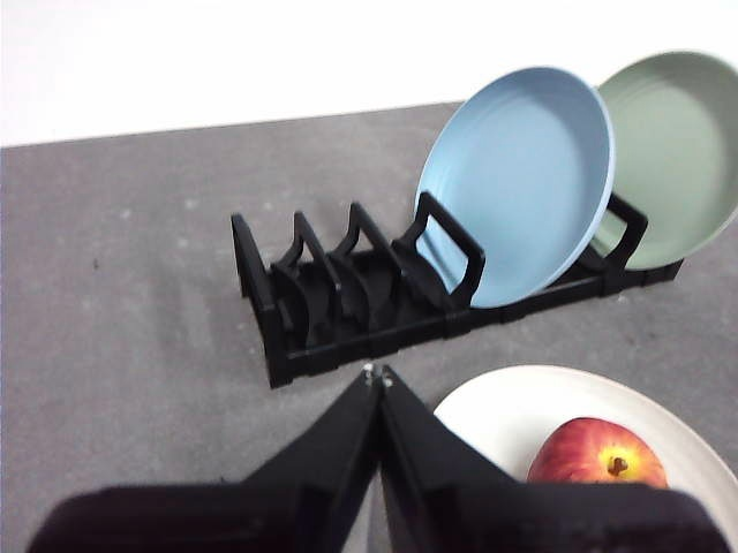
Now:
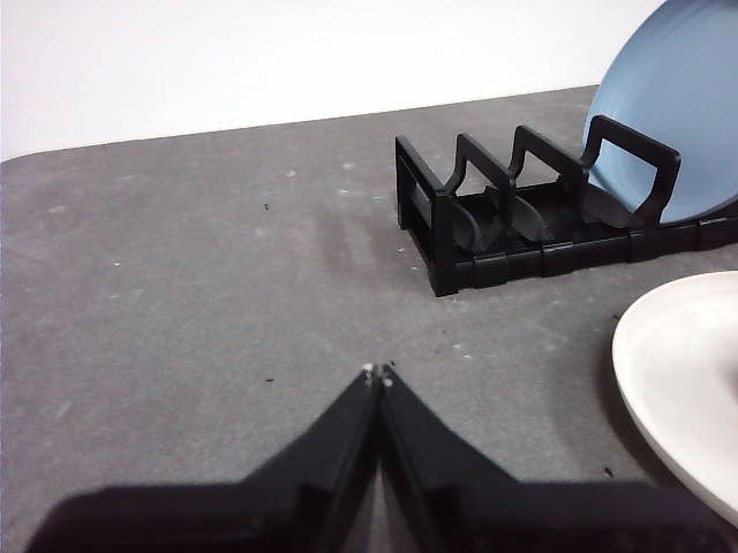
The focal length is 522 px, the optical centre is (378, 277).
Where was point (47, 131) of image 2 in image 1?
out of view
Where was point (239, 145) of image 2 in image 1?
[66, 168]
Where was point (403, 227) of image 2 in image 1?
[244, 296]
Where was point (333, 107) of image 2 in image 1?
[177, 118]
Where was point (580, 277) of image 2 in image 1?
[403, 358]
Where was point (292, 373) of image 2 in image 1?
hidden
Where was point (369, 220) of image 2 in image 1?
[209, 285]
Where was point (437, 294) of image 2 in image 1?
[272, 386]
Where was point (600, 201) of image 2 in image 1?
[425, 276]
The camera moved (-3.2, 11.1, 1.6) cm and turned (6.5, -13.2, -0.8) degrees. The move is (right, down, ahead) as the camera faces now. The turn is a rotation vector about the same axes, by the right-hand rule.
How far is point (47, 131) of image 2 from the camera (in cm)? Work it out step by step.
In image 1: out of view, so can't triangulate
Depth ≈ 69.1 cm
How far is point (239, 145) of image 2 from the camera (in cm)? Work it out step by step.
In image 1: (66, 168)
Lens distortion: small
With the camera's turn undone = (66, 168) rotated by (-6.5, 13.2, 0.8) degrees = (216, 233)
Parallax in y = 233 − 145 = 88 px
Pixels from centre = 233 − 277 = -44 px
Depth = (focal length × move down − pixels from centre × move ahead) ÷ parallax = (522 × 11.1 − (-44) × 1.6) ÷ 88 = (5794.2 − (-70.4)) ÷ 88 = 5864.6 ÷ 88 = 66.6 cm
